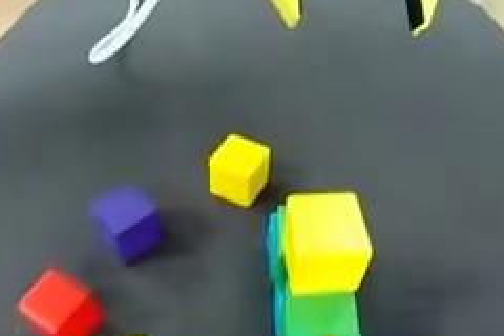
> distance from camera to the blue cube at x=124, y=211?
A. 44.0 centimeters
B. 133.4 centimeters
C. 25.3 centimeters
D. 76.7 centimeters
C. 25.3 centimeters
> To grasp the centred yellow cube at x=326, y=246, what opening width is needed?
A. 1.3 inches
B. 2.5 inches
A. 1.3 inches
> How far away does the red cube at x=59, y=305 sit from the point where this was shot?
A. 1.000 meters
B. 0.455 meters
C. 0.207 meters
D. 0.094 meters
C. 0.207 meters
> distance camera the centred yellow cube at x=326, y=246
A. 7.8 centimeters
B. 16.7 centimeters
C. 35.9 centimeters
B. 16.7 centimeters
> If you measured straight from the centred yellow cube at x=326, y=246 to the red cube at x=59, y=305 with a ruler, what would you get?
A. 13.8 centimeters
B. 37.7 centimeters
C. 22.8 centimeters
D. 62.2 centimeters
A. 13.8 centimeters
